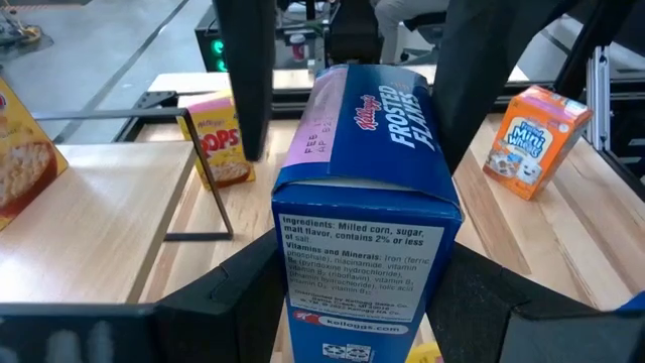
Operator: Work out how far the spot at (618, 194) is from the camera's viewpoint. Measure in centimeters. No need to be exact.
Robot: 43 centimeters.
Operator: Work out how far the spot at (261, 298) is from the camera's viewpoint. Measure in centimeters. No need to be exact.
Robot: 7 centimeters.
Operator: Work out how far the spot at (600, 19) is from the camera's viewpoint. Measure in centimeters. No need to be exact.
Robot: 46 centimeters.
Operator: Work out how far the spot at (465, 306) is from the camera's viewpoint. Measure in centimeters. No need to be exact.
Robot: 7 centimeters.
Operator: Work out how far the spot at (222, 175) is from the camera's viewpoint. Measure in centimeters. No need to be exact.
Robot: 44 centimeters.
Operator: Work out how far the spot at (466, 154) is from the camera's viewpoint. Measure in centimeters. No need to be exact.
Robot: 49 centimeters.
